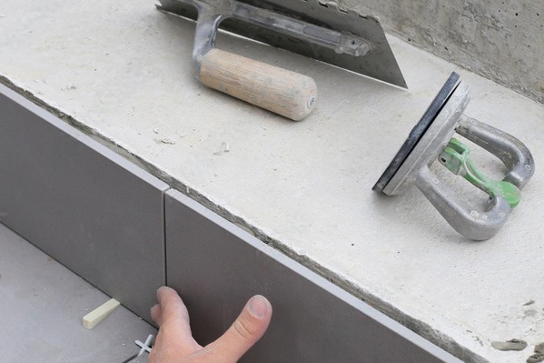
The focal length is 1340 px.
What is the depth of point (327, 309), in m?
1.191
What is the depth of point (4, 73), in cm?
138.6
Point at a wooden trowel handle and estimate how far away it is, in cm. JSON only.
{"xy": [259, 84], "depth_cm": 137.2}
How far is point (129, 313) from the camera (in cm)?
139.6
